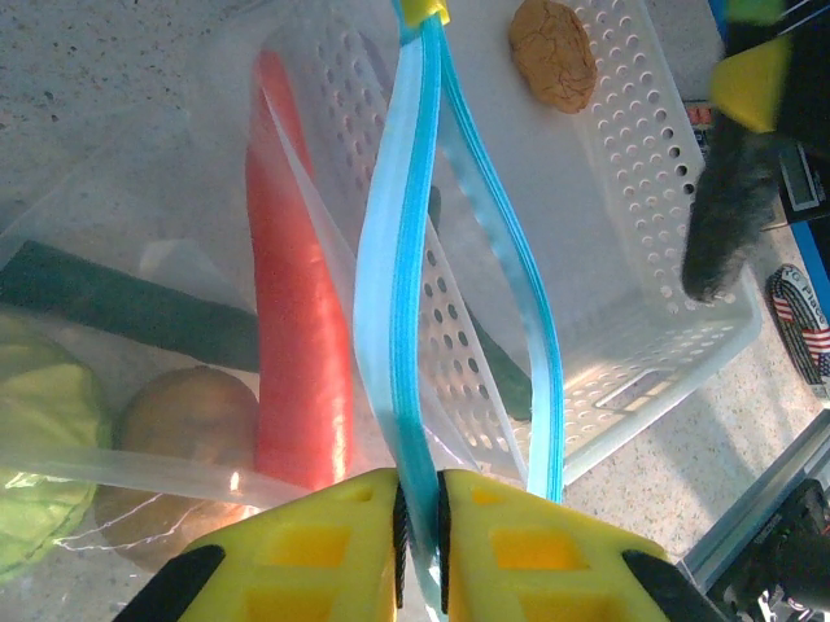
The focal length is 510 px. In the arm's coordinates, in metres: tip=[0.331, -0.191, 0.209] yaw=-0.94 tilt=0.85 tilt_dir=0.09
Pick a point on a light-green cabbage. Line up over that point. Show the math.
Light-green cabbage: at (39, 447)
Going straight down, the gripper lands at: (421, 495)
Error right in the picture ≈ -0.076 m
Error up in the picture ≈ 0.005 m
Picture right, in the arm's axes = (cos(yaw), sin(yaw)) = (cos(-0.94), sin(-0.94)) = (0.590, -0.808)
Picture up, in the arm's axes = (-sin(yaw), cos(yaw)) = (0.808, 0.590)
Move = error right × picture right + error up × picture up = -0.076 × (0.590, -0.808) + 0.005 × (0.808, 0.590) = (-0.041, 0.064) m
Goal = tip + move = (0.331, -0.191) + (-0.041, 0.064) = (0.290, -0.127) m
Length of the move = √((-0.041)² + 0.064²) = 0.076 m
Already lined up (within 0.02 m)? 0.076 ≥ 0.02, so no
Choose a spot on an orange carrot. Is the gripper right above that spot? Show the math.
Orange carrot: at (296, 325)
Going straight down, the gripper lands at: (421, 495)
Error right in the picture ≈ 0.014 m, after correcting for the viewing angle (in raw pixels, the point is left of the landing spot)
Error up in the picture ≈ 0.058 m
Picture right, in the arm's axes = (cos(yaw), sin(yaw)) = (cos(-0.94), sin(-0.94)) = (0.590, -0.808)
Picture up, in the arm's axes = (-sin(yaw), cos(yaw)) = (0.808, 0.590)
Move = error right × picture right + error up × picture up = 0.014 × (0.590, -0.808) + 0.058 × (0.808, 0.590) = (0.055, 0.023) m
Goal = tip + move = (0.331, -0.191) + (0.055, 0.023) = (0.386, -0.168) m
Length of the move = √(0.055² + 0.023²) = 0.060 m
Lined up (within 0.02 m)? 0.060 ≥ 0.02, so no
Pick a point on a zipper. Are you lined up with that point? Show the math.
Zipper: at (400, 259)
Going straight down, the gripper lands at: (421, 495)
Error right in the picture ≈ -0.009 m
Error up in the picture ≈ 0.041 m
Picture right, in the arm's axes = (cos(yaw), sin(yaw)) = (cos(-0.94), sin(-0.94)) = (0.590, -0.808)
Picture up, in the arm's axes = (-sin(yaw), cos(yaw)) = (0.808, 0.590)
Move = error right × picture right + error up × picture up = -0.009 × (0.590, -0.808) + 0.041 × (0.808, 0.590) = (0.028, 0.031) m
Goal = tip + move = (0.331, -0.191) + (0.028, 0.031) = (0.359, -0.160) m
Length of the move = √(0.028² + 0.031²) = 0.042 m
Lined up (within 0.02 m)? 0.042 ≥ 0.02, so no
